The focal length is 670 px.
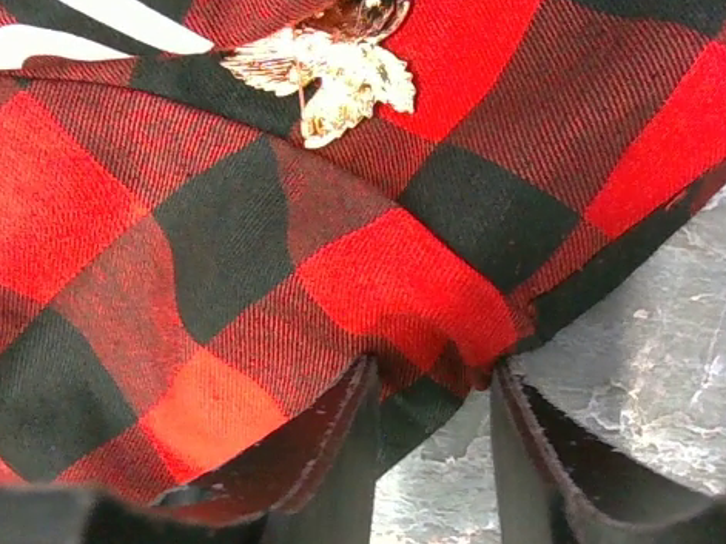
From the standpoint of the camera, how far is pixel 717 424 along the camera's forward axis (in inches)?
5.42

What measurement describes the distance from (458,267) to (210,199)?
0.197 ft

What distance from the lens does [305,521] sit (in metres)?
0.07

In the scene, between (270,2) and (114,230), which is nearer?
(270,2)

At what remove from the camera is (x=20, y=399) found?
174 mm

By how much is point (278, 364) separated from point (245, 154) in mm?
47

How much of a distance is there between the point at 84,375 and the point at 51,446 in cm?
1.9

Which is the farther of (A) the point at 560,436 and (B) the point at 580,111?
(B) the point at 580,111

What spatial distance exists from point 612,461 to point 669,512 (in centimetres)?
2.0

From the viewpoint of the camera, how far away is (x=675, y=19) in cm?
11.5

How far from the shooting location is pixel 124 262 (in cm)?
16.5

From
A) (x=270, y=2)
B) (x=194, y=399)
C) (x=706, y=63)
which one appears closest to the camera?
(x=706, y=63)

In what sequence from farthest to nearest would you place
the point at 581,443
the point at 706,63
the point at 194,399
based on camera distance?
1. the point at 194,399
2. the point at 706,63
3. the point at 581,443

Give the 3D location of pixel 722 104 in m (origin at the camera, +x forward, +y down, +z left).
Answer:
(0.113, -0.030, -0.064)

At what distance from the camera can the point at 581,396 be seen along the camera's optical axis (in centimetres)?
14.5

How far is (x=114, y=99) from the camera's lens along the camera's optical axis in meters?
0.16

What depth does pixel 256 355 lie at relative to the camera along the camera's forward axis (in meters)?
0.15

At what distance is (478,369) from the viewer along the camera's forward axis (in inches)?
5.68

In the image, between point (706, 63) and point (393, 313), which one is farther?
point (393, 313)

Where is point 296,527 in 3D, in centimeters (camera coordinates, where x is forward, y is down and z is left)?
(6.2, 2.4, 0.6)

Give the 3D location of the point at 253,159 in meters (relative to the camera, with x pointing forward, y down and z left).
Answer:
(0.153, -0.025, 0.024)

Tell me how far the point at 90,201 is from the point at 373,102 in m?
0.07

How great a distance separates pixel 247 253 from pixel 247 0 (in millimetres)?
53
